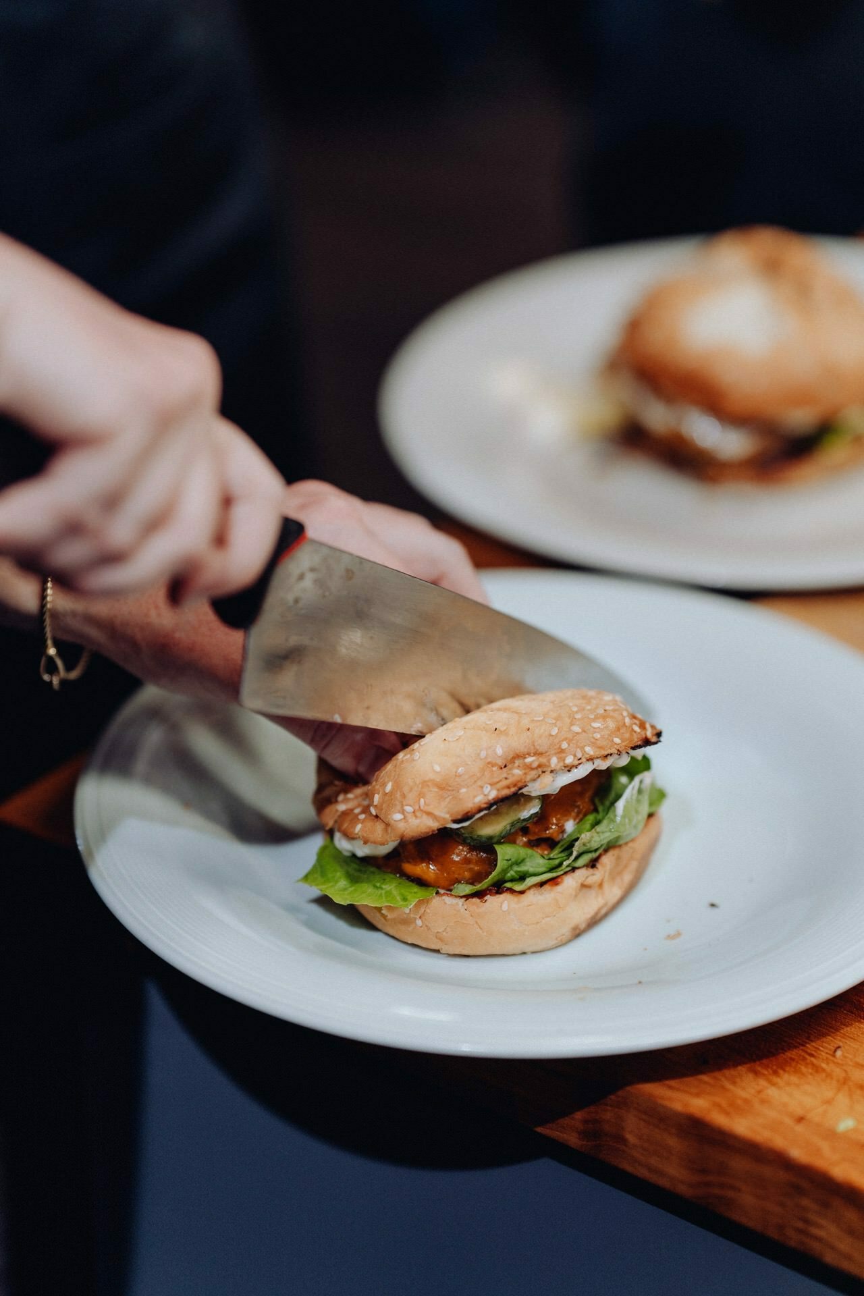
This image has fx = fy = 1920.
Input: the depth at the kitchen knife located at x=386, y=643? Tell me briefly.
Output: The range from the camera to the kitchen knife located at x=386, y=643 is 62.7 cm.
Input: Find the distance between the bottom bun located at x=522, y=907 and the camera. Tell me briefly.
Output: The bottom bun located at x=522, y=907 is at a depth of 62.0 cm.
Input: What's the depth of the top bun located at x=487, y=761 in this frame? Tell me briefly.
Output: The distance between the lens and the top bun located at x=487, y=761 is 62.4 cm.
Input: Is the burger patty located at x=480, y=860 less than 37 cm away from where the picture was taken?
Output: No.
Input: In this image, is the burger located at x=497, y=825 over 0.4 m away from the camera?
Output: Yes.
